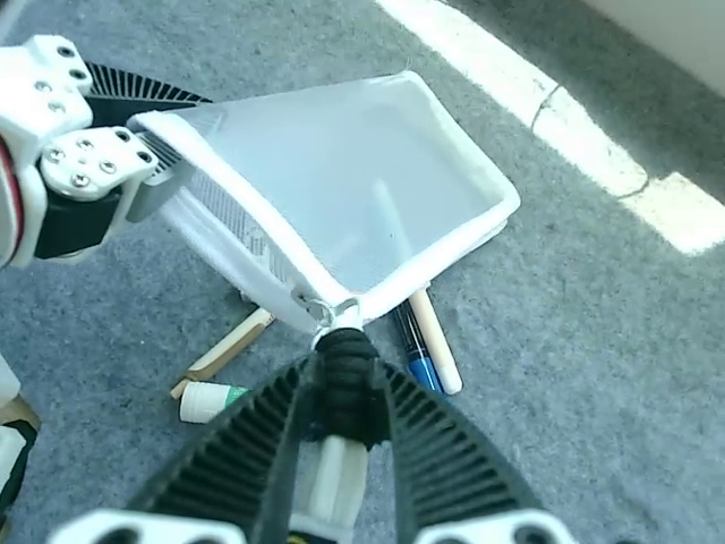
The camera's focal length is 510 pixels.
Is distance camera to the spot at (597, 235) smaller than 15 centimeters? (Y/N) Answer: N
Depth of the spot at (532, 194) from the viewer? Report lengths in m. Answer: Roughly 0.358 meters
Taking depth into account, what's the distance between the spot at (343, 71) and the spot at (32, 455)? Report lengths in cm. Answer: Roughly 30.7 centimeters
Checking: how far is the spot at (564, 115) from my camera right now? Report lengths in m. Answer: Roughly 0.392 meters
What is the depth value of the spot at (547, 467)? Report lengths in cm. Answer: Roughly 28.2 centimeters
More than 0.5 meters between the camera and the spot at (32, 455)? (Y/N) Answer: N
